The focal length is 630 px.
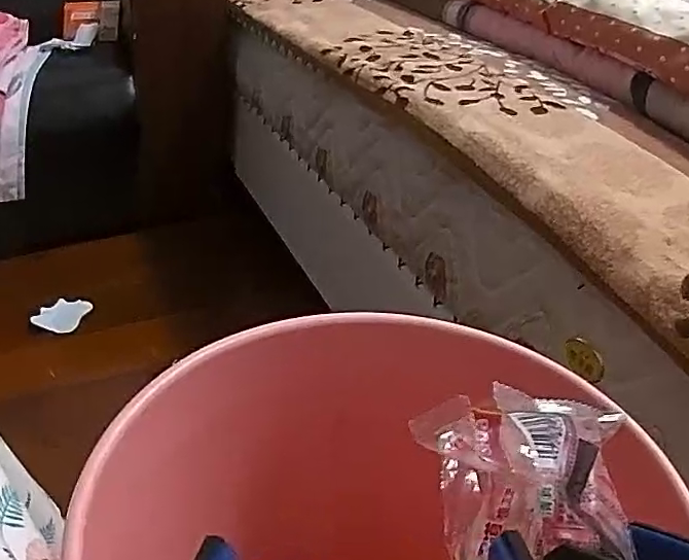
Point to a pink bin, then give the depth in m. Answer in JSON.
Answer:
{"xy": [332, 333], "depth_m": 0.273}

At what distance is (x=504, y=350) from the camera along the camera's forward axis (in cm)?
27.0

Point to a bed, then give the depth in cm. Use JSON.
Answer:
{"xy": [682, 185], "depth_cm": 50.9}

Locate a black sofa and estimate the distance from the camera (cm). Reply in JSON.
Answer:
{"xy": [13, 1], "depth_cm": 125.8}

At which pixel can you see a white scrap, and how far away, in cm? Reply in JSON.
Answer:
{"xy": [62, 313], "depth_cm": 106.5}

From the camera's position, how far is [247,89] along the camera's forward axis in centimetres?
116.9

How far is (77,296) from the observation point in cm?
110.7

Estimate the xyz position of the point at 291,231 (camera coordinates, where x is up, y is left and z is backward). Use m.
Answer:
(0.084, 0.089, -1.076)

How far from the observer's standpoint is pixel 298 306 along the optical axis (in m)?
1.133

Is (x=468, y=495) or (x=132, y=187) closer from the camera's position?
(x=468, y=495)

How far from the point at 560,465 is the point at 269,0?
3.774 feet

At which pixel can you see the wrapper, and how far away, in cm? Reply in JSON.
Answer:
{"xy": [528, 476], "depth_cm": 17.0}

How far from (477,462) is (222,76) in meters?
1.144

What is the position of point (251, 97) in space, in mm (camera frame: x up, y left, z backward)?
(347, 174, -1156)

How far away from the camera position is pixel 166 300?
1117 millimetres

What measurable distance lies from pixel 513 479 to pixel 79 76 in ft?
3.889

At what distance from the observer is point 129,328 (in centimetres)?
105.1

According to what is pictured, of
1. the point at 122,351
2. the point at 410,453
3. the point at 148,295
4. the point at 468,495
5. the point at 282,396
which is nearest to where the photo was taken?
the point at 468,495

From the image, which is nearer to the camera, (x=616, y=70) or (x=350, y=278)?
(x=616, y=70)

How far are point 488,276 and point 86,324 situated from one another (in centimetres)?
74.6

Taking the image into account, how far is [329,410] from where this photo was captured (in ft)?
0.932

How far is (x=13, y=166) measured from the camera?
3.419 feet
